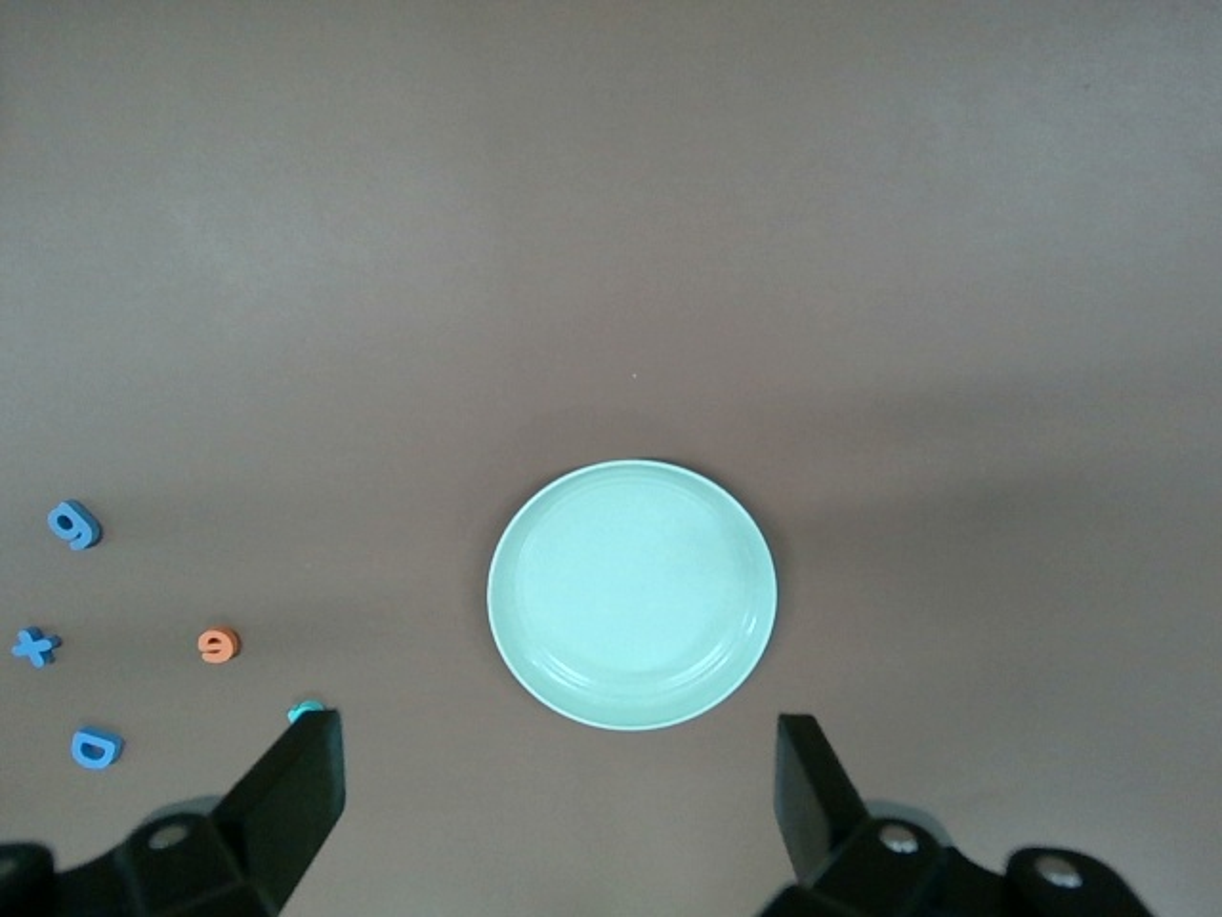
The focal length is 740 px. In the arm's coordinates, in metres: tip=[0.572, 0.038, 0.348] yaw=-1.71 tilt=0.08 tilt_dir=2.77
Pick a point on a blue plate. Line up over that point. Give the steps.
Blue plate: at (634, 574)
Where the gripper would land: (604, 449)
Error right in the image ≈ 0.020 m
Error up in the image ≈ -0.090 m
Image right, in the arm's axes = (cos(yaw), sin(yaw)) = (cos(-1.71), sin(-1.71)) = (-0.139, -0.990)
Image up, in the arm's axes = (-sin(yaw), cos(yaw)) = (0.990, -0.139)
Move = error right × image right + error up × image up = 0.020 × (-0.139, -0.990) + (-0.090) × (0.990, -0.139) = (-0.092, -0.007) m
Goal = tip + move = (0.572, 0.038) + (-0.092, -0.007) = (0.480, 0.031) m
Distance to move = √((-0.092)² + (-0.007)²) = 0.092 m
Lined up already (within 0.02 m)? 0.092 ≥ 0.02, so no
